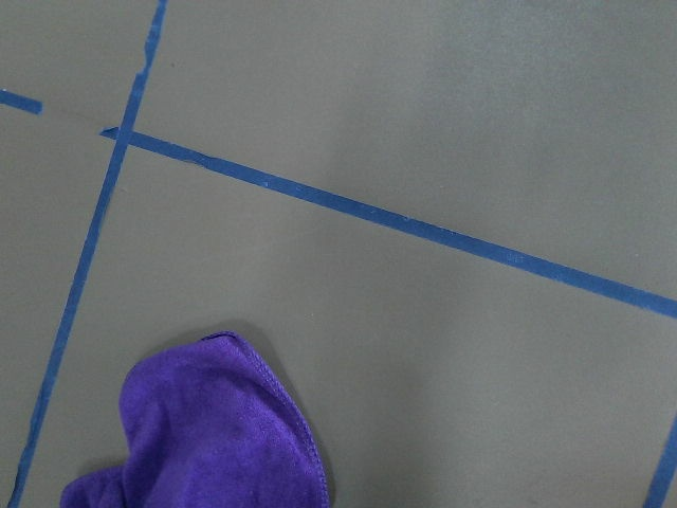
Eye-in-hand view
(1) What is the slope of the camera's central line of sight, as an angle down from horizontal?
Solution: 80°
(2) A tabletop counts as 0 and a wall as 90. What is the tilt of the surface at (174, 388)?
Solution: 23°
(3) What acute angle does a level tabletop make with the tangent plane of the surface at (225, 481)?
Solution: 39°
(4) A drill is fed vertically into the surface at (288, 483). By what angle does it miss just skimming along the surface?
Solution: 82°
